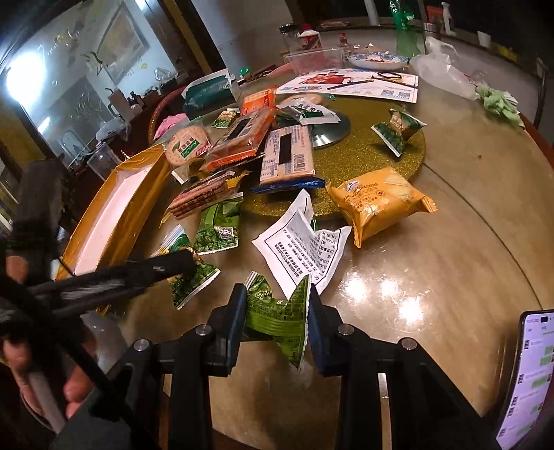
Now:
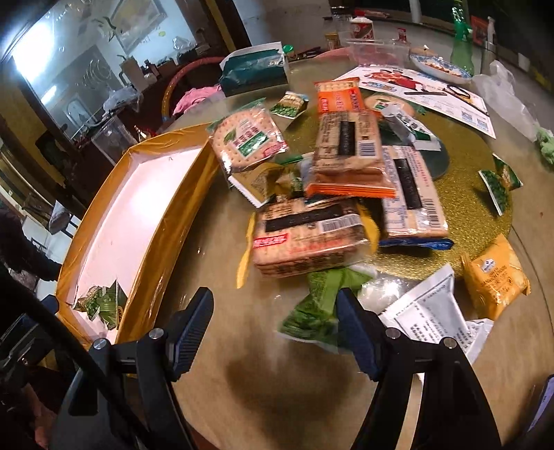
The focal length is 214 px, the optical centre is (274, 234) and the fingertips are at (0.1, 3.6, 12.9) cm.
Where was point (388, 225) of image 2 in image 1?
[260, 177]
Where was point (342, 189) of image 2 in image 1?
[226, 160]
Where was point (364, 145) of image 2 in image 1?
[246, 129]
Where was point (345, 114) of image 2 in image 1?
[250, 114]
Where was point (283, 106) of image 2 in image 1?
[221, 120]
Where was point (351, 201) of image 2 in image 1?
[235, 168]
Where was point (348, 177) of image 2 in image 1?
[229, 151]
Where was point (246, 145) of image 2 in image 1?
[186, 150]
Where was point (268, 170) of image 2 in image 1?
[191, 161]
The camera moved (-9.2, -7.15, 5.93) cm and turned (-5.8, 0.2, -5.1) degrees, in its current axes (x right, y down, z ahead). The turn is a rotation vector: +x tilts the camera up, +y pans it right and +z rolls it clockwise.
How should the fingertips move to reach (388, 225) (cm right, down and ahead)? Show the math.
Same point in image 1: (260, 177)
Lens distortion: too large to triangulate
Depth by eye ~ 14.1 cm
Right of the camera ~ 8.3 cm
Down from the camera ~ -0.7 cm
From the fingertips = (right, down, depth) - fingertips = (8.3, -0.7, 14.1) - (0.1, 3.6, 12.9) = (8.2, -4.3, 1.2) cm
Between the fingers? no
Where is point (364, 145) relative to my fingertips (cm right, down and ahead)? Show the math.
Same point in image 1: (246, 129)
Lens distortion: too large to triangulate
Depth by eye ~ 14.7 cm
Right of the camera ~ 7.1 cm
Down from the camera ~ -7.0 cm
From the fingertips = (right, down, depth) - fingertips = (7.1, -7.0, 14.7) - (0.1, 3.6, 12.9) = (7.0, -10.6, 1.8) cm
Between the fingers? no
